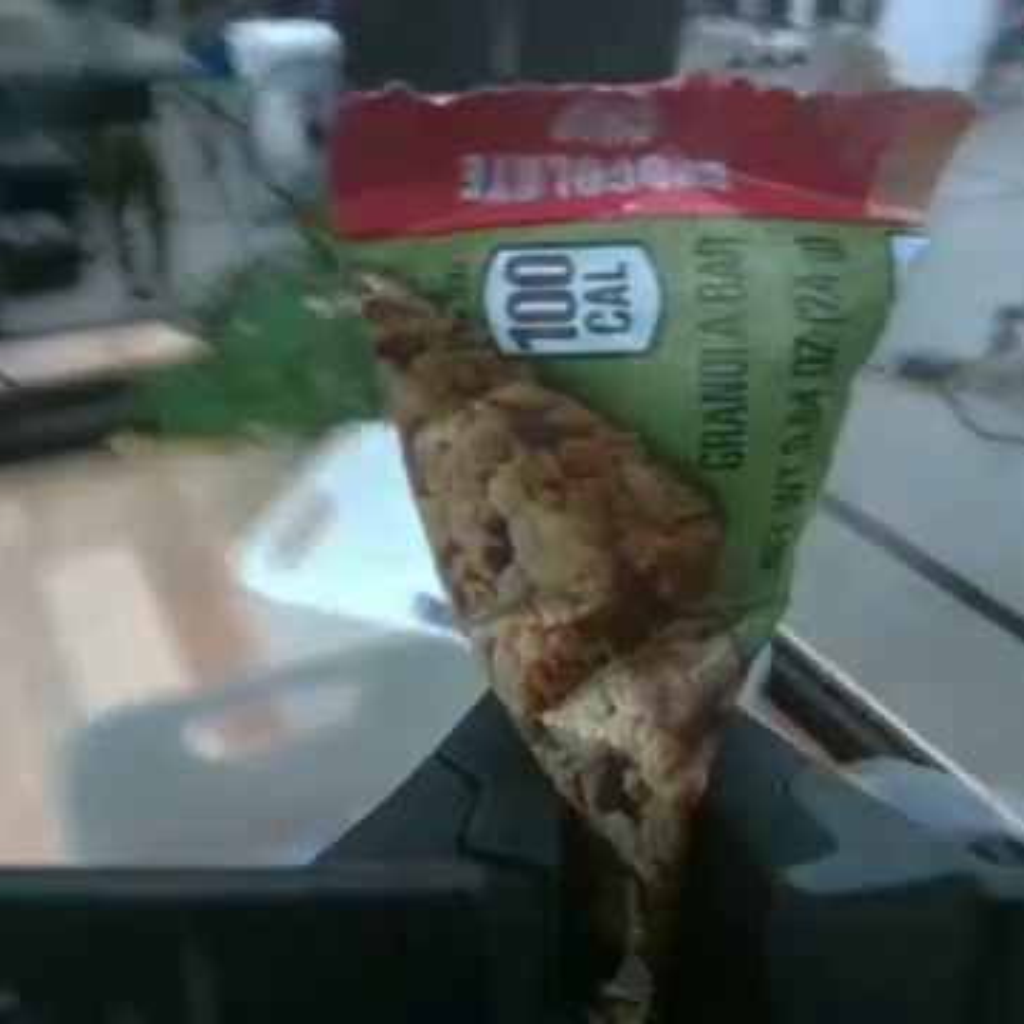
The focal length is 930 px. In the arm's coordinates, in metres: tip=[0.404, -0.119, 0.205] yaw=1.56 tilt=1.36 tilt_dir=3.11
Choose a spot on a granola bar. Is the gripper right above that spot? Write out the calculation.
Granola bar: pixel (618, 541)
Where the gripper would land: (591, 673)
Offset right in the image ≈ -0.005 m, ignoring height (the point only appears right of the landing spot because of the viewpoint)
Offset up in the image ≈ -0.020 m, ignoring height (the point only appears above the landing spot because of the viewpoint)
Image right, in the arm's axes = (cos(yaw), sin(yaw)) = (cos(1.56), sin(1.56)) = (0.011, 1.000)
Image up, in the arm's axes = (-sin(yaw), cos(yaw)) = (-1.000, 0.011)
Move = offset right × image right + offset up × image up = -0.005 × (0.011, 1.000) + (-0.020) × (-1.000, 0.011) = (0.020, -0.005) m
New position = tip + move = (0.404, -0.119) + (0.020, -0.005) = (0.424, -0.124) m
Length of the move = √(0.020² + (-0.005)²) = 0.021 m
Lined up (within 0.02 m)? 0.021 ≥ 0.02, so no
